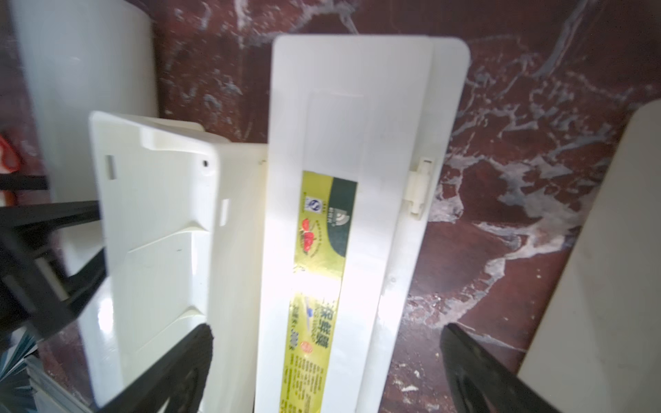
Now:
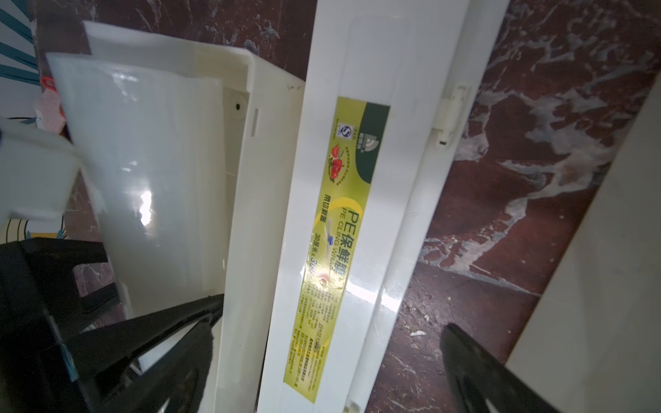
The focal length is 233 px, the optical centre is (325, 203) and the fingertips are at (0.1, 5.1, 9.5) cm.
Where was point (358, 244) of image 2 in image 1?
[339, 315]
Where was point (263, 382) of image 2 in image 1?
out of view
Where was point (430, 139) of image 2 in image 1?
[401, 211]
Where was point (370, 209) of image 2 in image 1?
[347, 281]
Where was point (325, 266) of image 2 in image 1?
[307, 338]
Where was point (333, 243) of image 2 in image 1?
[313, 315]
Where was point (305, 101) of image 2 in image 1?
[269, 174]
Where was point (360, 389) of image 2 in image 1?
out of view
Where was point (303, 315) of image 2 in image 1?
[289, 387]
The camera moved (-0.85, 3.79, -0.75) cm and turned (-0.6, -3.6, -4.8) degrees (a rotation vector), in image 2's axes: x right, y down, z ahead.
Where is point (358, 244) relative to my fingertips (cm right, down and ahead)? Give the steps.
In image 1: (339, 315)
Lens distortion: small
Corrected for the turn = (339, 315) rotated by (0.6, 3.6, 4.8) degrees = (344, 314)
Shift in y = 314 − 244 = 70 px
Pixels from centre = 314 − 203 = 111 px
Depth = (focal length × move down − pixels from centre × move ahead) ÷ shift = (233 × 3.79 − 111 × (-0.75)) ÷ 70 = (883.07 − (-83.25)) ÷ 70 = 966.32 ÷ 70 = 13.8 cm
Right of the camera = (x − centre x) × depth ÷ focal length = (358 − 325) × 13.8 ÷ 233 = 2.0 cm
Down from the camera = (y − centre y) × depth ÷ focal length = (244 − 203) × 13.8 ÷ 233 = 2.4 cm
From the fingertips = (right, down, depth) − fingertips = (2.0, 2.4, 13.8) − (0.1, 5.1, 9.5) = (1.9, -2.7, 4.3) cm
Would closing now pinch that exact spot? no
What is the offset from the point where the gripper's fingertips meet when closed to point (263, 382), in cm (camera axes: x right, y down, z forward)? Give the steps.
In image 1: out of view, so can't triangulate
Estimated depth ≈ 20.5 cm
Right of the camera ≈ -5.4 cm
Down from the camera ≈ 14.8 cm
From the fingertips = (right, down, depth) − fingertips = (-5.4, 14.8, 20.5) − (0.1, 5.1, 9.5) = (-5.5, 9.7, 11.0) cm
Would closing now pinch that exact spot? no
